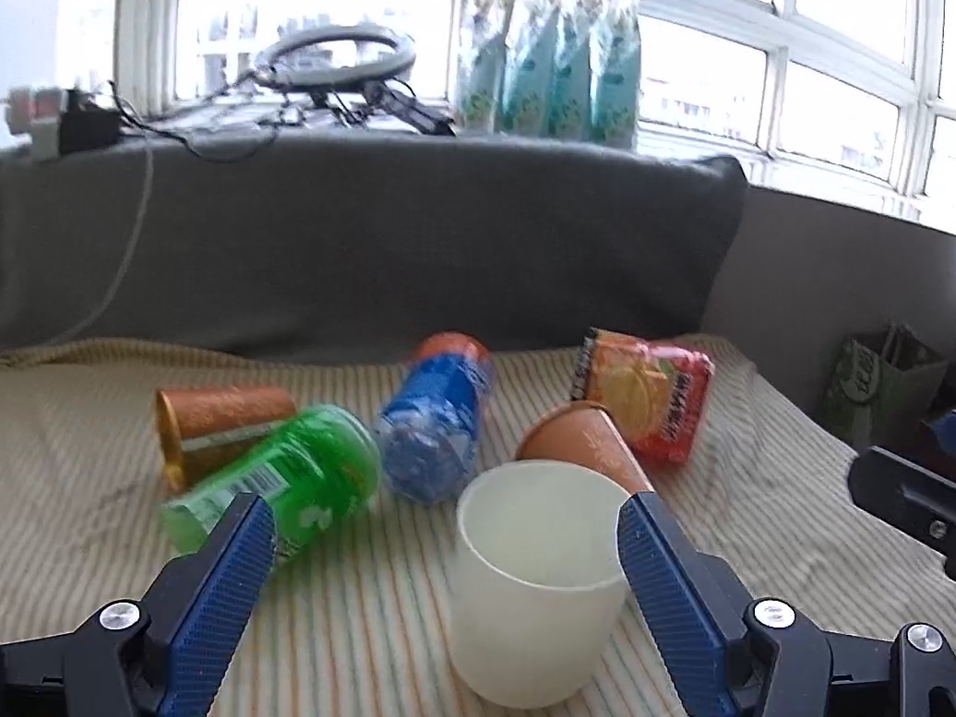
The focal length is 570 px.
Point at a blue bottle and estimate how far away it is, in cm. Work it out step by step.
Position in the image: (436, 416)
Edge pixels: (382, 407), (480, 426)
Size in the image = √((480 - 382)² + (426 - 407)²) = 100 px
Real size ≈ 6.1 cm
Depth = focal length · real size / size in the image = 570 · 6.1 / 100 = 34.8 cm
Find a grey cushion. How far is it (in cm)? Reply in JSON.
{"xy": [355, 245], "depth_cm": 51.6}
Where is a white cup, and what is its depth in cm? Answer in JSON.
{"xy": [536, 610], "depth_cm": 18.6}
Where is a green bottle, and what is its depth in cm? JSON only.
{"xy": [283, 481], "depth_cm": 27.9}
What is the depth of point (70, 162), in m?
0.432
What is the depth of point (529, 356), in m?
0.536
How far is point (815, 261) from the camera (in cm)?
62.7
